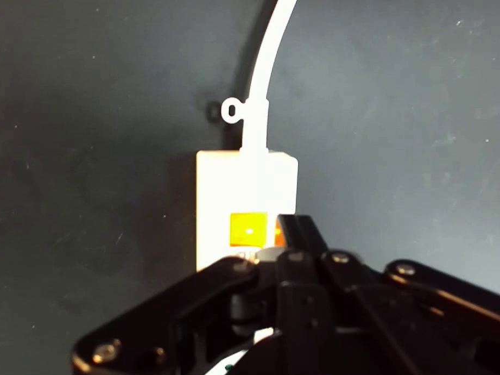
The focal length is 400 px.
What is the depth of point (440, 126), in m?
0.26
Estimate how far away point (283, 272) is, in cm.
12.0
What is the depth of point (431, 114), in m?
0.26
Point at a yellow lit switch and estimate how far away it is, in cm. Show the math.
Pixel: (248, 229)
Edges: (229, 229), (266, 230)
Size in pixels = √((266 - 229)² + (230 - 229)²) = 37 px
Real size ≈ 1.9 cm
Depth = focal length × real size / size in pixels = 400 × 1.9 / 37 = 20.5 cm
